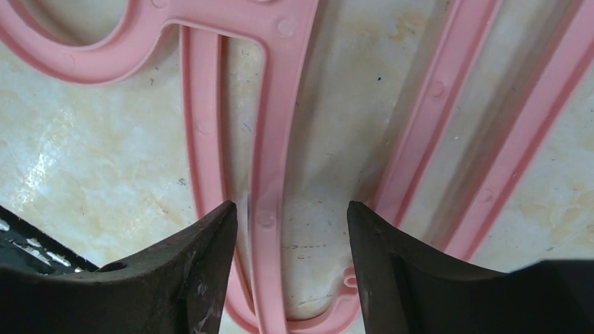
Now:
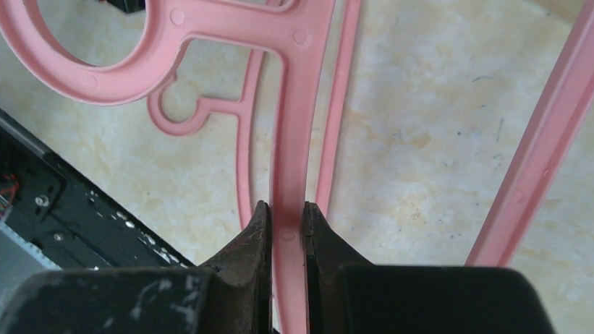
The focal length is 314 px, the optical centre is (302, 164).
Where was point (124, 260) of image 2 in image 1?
out of view
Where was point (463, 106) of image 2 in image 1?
out of view
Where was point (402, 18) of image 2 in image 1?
out of view
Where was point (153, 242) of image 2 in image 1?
[4, 226]
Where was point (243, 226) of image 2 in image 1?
[206, 214]
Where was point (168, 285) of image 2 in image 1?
on the gripper
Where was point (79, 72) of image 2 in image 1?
moved
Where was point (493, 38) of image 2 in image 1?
out of view
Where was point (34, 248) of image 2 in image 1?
out of view
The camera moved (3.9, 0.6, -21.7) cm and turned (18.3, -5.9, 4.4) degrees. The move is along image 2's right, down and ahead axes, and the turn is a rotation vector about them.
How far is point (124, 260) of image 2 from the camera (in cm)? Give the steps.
In image 1: out of view, so can't triangulate
Depth ≈ 39.3 cm
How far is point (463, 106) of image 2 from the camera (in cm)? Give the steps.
In image 1: out of view, so can't triangulate
Depth ≈ 31.9 cm
